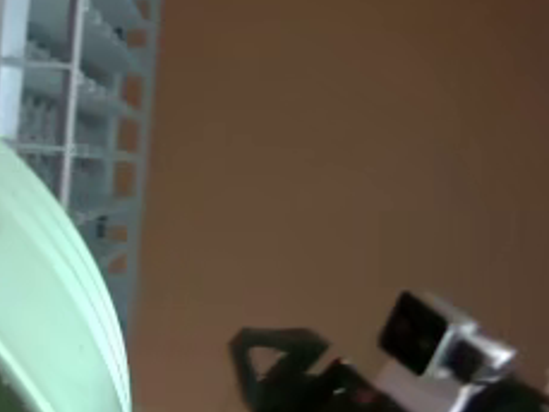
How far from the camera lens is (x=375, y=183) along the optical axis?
1067 mm

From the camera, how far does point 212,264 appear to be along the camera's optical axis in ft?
3.438

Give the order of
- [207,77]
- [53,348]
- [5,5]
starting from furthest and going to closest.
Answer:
[207,77]
[5,5]
[53,348]

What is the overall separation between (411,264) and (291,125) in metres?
0.245

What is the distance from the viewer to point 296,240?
1.064m

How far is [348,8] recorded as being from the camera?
1045 mm

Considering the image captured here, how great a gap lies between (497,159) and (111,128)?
50.5 cm

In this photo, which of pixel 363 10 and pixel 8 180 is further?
pixel 363 10

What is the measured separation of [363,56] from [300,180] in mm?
182

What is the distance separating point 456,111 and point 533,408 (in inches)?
24.58

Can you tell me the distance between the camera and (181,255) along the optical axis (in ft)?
3.407

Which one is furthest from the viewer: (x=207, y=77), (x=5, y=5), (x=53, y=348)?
(x=207, y=77)

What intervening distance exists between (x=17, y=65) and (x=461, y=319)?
30.6cm

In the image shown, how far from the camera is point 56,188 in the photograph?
1.562ft

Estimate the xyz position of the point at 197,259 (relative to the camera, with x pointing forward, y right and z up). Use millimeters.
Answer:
(1043, -105, -72)

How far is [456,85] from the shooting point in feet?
3.493

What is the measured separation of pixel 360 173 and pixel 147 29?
0.339m

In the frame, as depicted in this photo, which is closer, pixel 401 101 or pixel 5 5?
pixel 5 5

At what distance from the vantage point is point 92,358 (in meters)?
0.077

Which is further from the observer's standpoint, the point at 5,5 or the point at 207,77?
the point at 207,77

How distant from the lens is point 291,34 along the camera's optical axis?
3.409 ft

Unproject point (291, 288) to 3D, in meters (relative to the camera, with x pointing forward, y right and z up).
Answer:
(1.073, 0.018, -0.111)

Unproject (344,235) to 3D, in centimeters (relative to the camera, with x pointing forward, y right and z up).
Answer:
(107.1, 8.7, -3.9)
